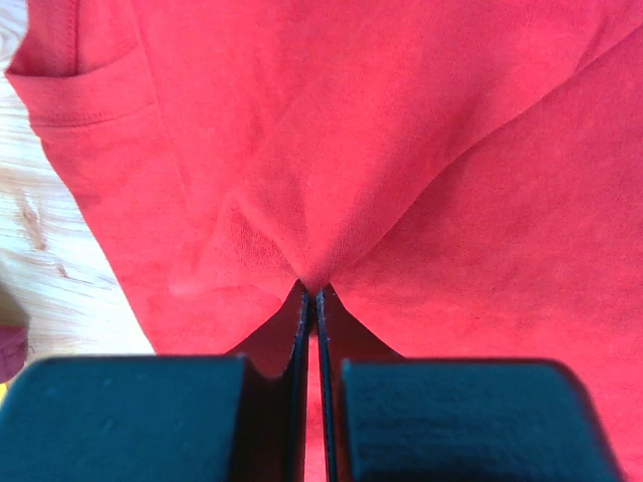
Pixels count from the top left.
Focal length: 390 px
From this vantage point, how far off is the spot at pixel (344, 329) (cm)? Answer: 9.7 centimeters
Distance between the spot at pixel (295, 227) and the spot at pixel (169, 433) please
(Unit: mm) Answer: 120 millimeters
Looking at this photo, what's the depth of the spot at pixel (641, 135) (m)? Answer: 0.117 meters
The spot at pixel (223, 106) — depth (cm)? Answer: 15.5 centimeters
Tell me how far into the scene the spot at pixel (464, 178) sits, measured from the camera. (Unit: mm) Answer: 139 millimeters
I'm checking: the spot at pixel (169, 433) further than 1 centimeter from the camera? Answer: yep
